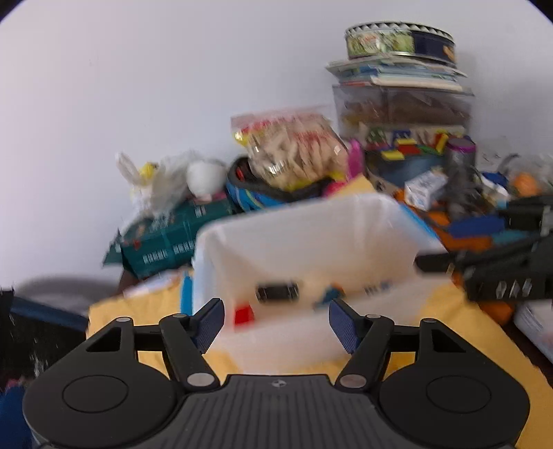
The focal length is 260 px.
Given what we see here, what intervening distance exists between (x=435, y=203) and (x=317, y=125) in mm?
314

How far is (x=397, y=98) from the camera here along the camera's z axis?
426 mm

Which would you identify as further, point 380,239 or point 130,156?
point 130,156

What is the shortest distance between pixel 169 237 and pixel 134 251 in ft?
0.280

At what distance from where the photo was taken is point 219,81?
524mm

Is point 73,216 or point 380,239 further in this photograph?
point 73,216

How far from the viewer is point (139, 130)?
529 millimetres

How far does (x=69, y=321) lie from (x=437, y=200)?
35.32 inches

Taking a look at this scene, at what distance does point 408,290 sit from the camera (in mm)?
211

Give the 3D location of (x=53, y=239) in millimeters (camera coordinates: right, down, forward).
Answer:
(-690, -22, 579)

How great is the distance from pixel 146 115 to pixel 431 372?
2.245 ft

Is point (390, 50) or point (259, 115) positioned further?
point (259, 115)

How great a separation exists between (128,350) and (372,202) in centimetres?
34.7

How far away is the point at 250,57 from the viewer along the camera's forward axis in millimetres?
507

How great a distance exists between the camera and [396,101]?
0.429 metres

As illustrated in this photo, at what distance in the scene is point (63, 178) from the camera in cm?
51.0

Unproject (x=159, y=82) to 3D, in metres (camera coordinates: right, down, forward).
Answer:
(-0.279, -0.393, 0.482)

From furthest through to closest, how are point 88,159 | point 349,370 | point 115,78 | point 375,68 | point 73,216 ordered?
point 73,216
point 88,159
point 115,78
point 375,68
point 349,370

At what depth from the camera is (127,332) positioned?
7.9cm

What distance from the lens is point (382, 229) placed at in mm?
356

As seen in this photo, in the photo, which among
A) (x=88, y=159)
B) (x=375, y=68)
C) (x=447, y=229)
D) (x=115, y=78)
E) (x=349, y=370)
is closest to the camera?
(x=349, y=370)

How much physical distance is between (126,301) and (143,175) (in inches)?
9.52

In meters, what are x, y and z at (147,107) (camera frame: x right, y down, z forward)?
(-0.312, -0.339, 0.505)
